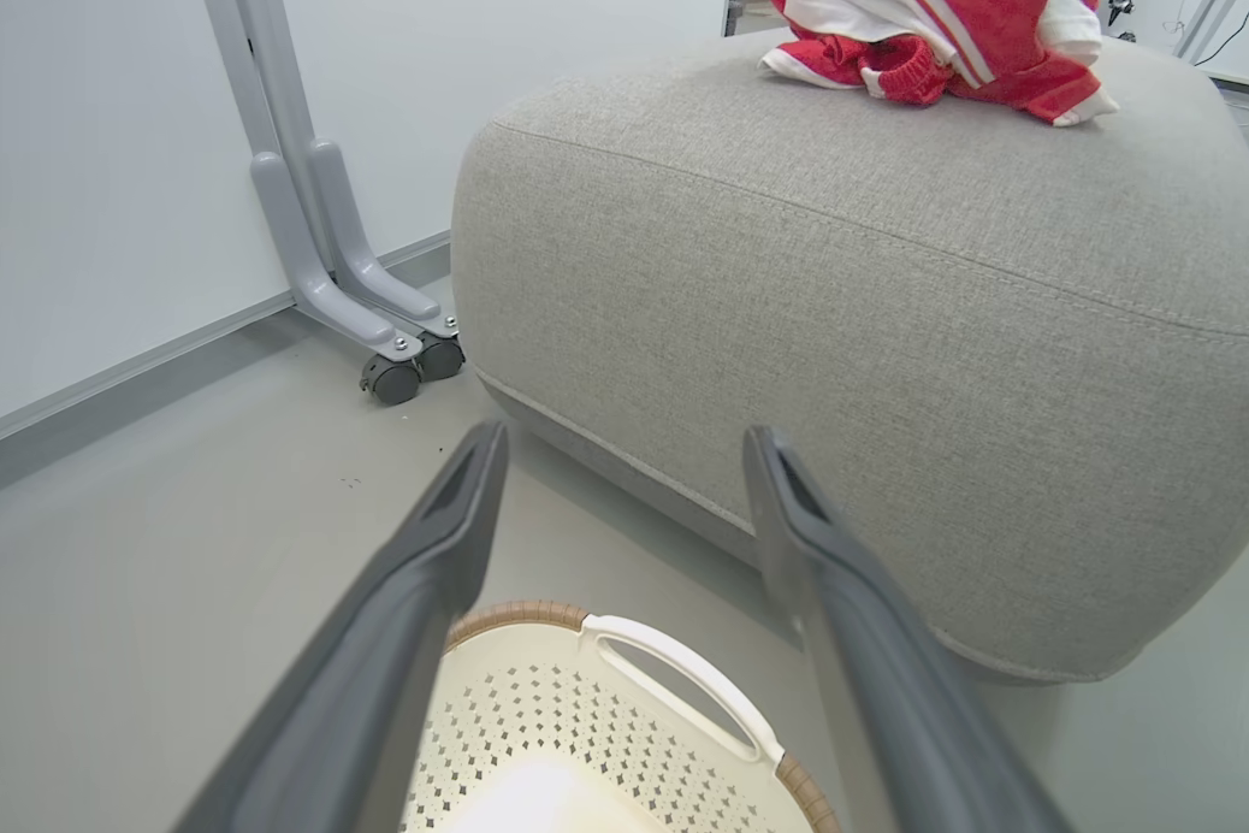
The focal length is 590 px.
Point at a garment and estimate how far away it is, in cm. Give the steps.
Pixel: (1000, 49)
Edge pixels: (763, 61), (1091, 61)
Size in pixels = 1091 − 763 = 328 px
Real size ≈ 19.7 cm
Distance = focal length × real size ÷ size in pixels = 590 × 19.7 ÷ 328 = 35.4 cm
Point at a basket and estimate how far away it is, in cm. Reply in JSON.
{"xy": [578, 769], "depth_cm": 38.5}
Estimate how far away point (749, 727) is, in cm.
26.8
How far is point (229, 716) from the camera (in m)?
0.407
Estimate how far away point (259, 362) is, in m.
0.713
